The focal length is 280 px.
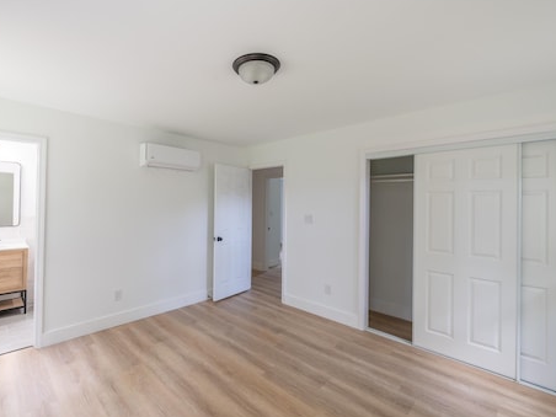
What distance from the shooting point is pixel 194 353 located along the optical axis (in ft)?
8.39

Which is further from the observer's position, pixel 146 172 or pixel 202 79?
pixel 146 172

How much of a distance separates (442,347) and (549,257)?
116 centimetres

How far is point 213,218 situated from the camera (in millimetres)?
4070

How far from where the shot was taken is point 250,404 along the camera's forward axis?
1.99 m

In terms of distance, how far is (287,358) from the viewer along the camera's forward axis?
263 centimetres

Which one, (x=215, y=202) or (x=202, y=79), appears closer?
(x=202, y=79)

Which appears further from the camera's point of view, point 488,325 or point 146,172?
point 146,172

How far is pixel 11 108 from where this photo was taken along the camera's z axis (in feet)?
7.31

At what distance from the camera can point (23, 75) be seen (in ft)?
5.95

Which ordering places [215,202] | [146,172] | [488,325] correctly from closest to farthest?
[488,325] → [146,172] → [215,202]

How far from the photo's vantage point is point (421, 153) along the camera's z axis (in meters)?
3.05

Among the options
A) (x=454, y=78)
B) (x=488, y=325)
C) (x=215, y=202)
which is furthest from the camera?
(x=215, y=202)

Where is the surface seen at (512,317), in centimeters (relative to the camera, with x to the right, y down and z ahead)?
(186, 89, 264)

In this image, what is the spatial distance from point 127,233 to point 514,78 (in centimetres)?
380

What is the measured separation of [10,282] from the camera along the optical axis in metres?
3.05

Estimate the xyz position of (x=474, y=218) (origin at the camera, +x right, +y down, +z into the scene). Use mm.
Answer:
(1689, 83, 2803)

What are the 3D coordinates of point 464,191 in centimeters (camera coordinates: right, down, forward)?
(164, -16, 284)

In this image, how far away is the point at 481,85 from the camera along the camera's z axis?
96.5 inches

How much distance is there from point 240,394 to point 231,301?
6.47 feet

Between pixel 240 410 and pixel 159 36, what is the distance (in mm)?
2429

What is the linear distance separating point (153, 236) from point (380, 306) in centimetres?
314

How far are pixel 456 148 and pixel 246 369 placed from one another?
2.74 metres
